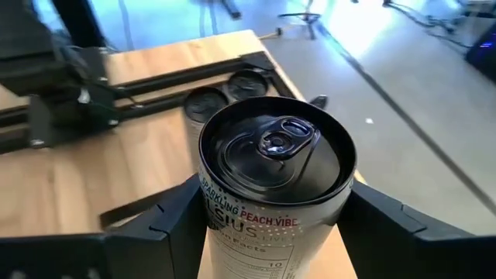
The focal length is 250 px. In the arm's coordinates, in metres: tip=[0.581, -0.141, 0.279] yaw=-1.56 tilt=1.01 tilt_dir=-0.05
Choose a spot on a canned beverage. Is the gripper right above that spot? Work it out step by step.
Canned beverage: pixel (271, 186)
Where the gripper would land: (277, 182)
Error right in the picture ≈ -0.007 m
Error up in the picture ≈ -0.018 m
Picture right, in the arm's axes = (cos(yaw), sin(yaw)) = (cos(-1.56), sin(-1.56)) = (0.011, -1.000)
Picture up, in the arm's axes = (-sin(yaw), cos(yaw)) = (1.000, 0.011)
Move = error right * picture right + error up * picture up = -0.007 * (0.011, -1.000) + (-0.018) * (1.000, 0.011) = (-0.018, 0.007) m
Target = tip + move = (0.581, -0.141) + (-0.018, 0.007) = (0.563, -0.134) m
Length of the move = sqrt((-0.018)^2 + 0.007^2) = 0.019 m
Lined up (within 0.02 m)? 0.019 < 0.02, so yes
